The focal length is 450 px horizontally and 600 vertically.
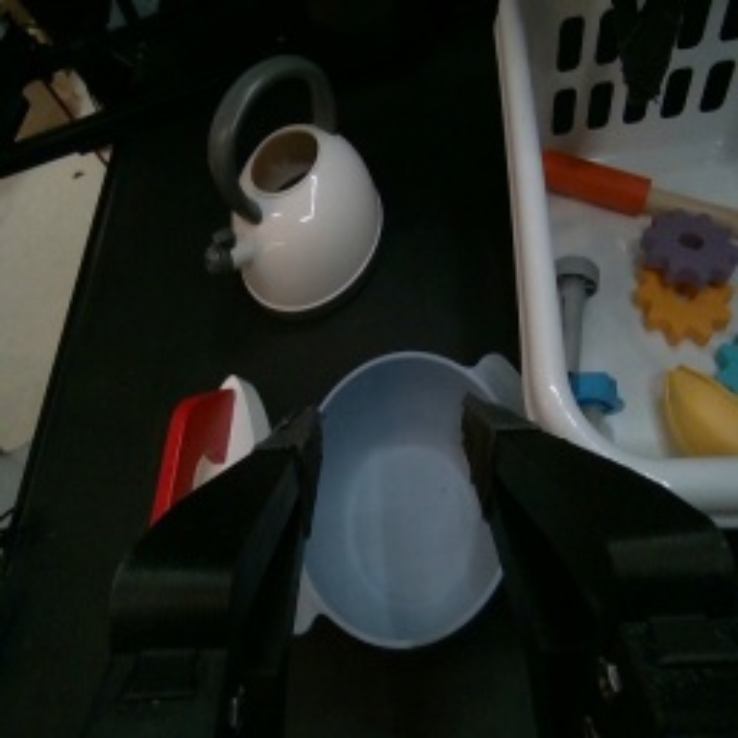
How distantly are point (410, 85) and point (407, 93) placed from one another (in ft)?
0.035

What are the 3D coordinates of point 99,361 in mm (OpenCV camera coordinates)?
(-227, -3, 376)

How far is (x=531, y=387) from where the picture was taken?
178 mm

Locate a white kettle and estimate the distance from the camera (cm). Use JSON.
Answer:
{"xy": [304, 209], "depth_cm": 31.6}

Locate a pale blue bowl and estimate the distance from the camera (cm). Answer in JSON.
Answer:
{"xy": [405, 534], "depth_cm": 26.5}

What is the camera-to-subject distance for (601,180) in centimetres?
31.5

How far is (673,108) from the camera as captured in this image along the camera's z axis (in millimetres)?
329

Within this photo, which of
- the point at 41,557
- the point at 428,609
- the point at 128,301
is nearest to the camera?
the point at 428,609

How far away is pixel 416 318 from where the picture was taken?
1.072ft

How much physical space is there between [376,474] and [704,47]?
301 mm

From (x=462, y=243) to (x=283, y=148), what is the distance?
14.8 centimetres

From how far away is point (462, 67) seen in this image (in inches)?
17.31

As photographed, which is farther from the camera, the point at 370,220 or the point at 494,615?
the point at 370,220

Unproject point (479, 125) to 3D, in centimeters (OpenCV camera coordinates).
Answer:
(9.6, -16.1, 40.0)

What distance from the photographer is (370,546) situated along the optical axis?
26.6 cm

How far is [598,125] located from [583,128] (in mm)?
20

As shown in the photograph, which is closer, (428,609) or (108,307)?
(428,609)

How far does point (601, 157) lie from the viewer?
1.130 ft

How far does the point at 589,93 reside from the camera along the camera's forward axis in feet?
1.049
